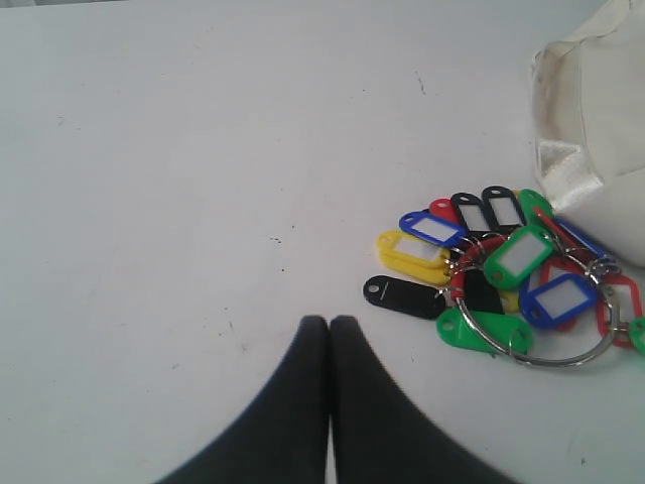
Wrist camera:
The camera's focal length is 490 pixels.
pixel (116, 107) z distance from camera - 18 inches
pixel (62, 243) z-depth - 13 inches
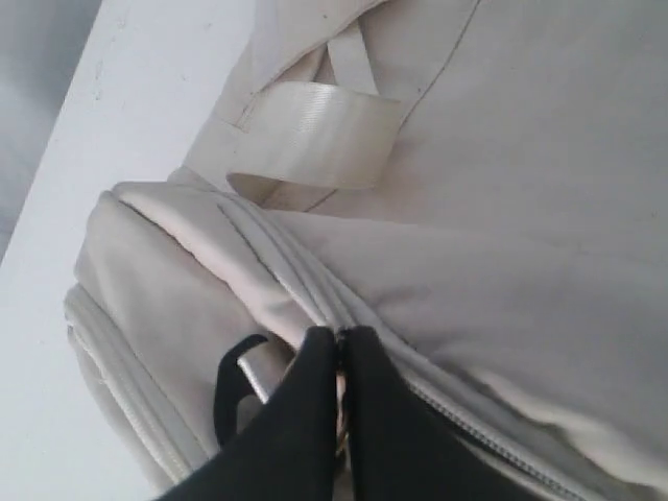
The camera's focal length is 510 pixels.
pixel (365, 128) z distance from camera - 9 inches
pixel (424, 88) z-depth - 10 inches
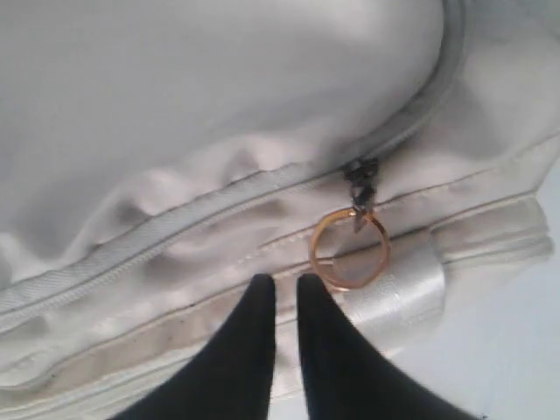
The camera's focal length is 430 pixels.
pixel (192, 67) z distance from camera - 8 inches
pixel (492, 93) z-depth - 6 inches
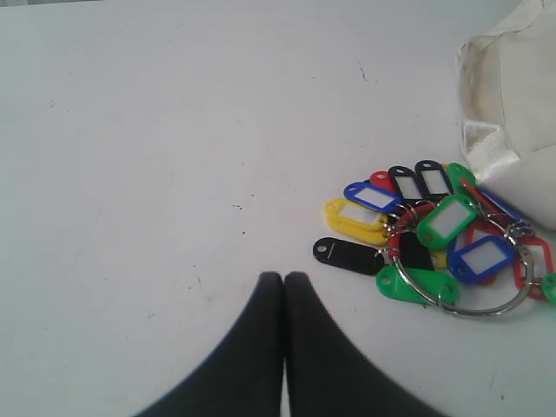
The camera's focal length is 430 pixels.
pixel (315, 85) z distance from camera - 18 inches
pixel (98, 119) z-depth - 17 inches
